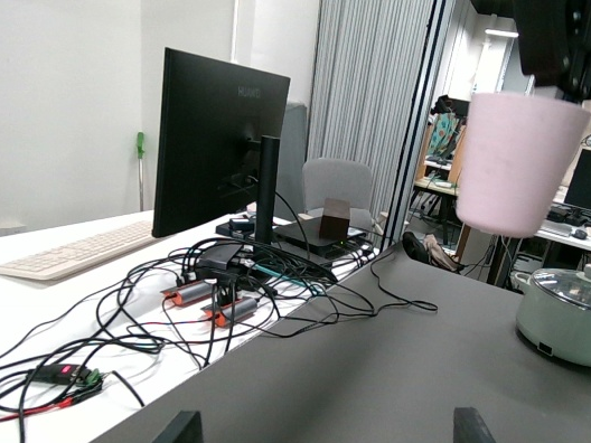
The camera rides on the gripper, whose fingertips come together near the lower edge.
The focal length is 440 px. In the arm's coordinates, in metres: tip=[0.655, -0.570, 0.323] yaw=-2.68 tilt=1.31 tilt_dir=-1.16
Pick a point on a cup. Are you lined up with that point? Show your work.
Cup: pixel (522, 139)
Spot straight below the gripper: below the picture
Offset right in the picture ~ 0.123 m
Offset up in the picture ~ 0.222 m
Picture right, in the arm's axes = (cos(yaw), sin(yaw)) = (cos(-2.68), sin(-2.68)) = (-0.895, -0.445)
Picture up, in the arm's axes = (-sin(yaw), cos(yaw)) = (0.445, -0.895)
Move = offset right * picture right + offset up * picture up = 0.123 * (-0.895, -0.445) + 0.222 * (0.445, -0.895) = (-0.011, -0.253) m
Goal = tip + move = (0.655, -0.570) + (-0.011, -0.253) = (0.644, -0.823) m
Length of the move = sqrt((-0.011)**2 + (-0.253)**2) = 0.253 m
Lined up (within 0.02 m)? 0.253 >= 0.02, so no
